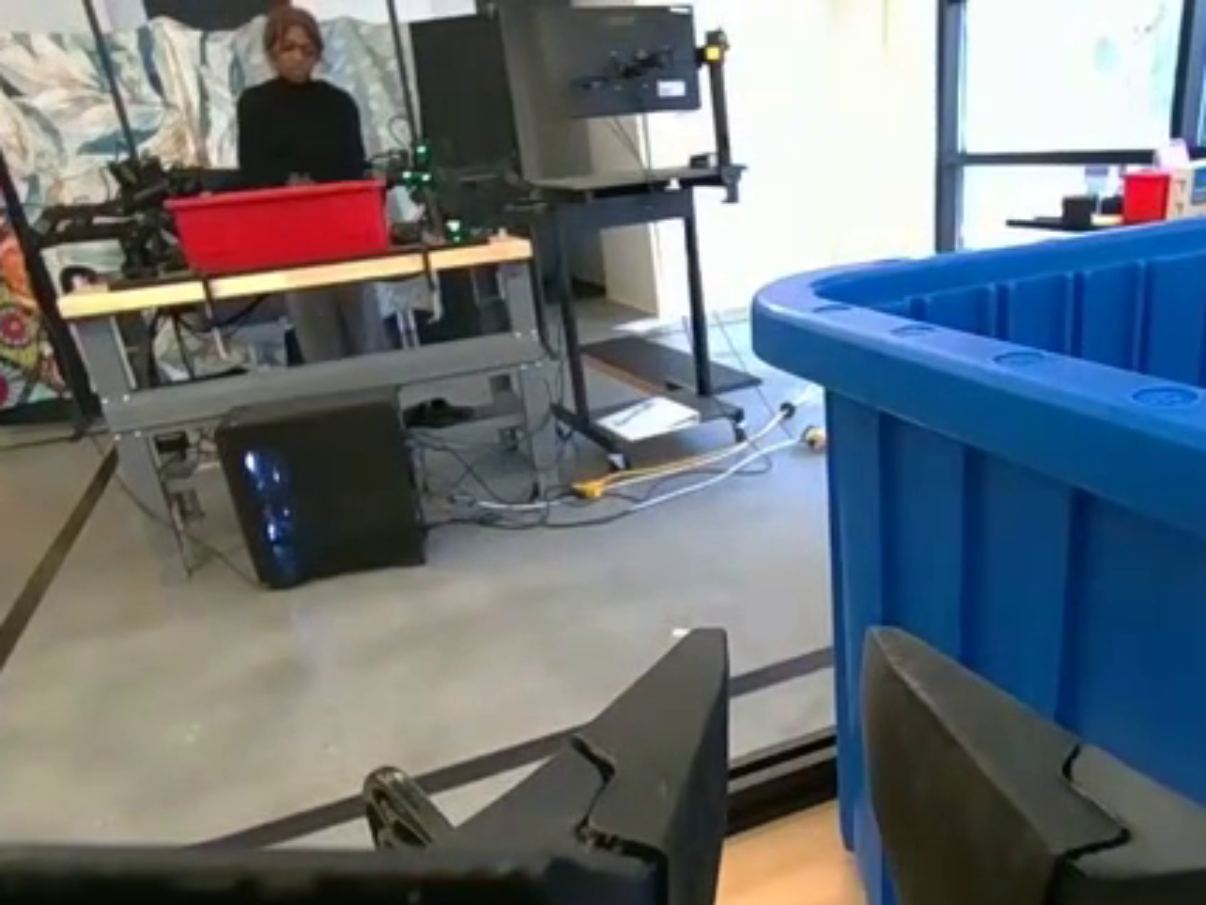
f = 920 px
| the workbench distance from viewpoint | 2.4m |
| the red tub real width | 0.2m |
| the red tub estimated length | 0.5m |
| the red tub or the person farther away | the person |
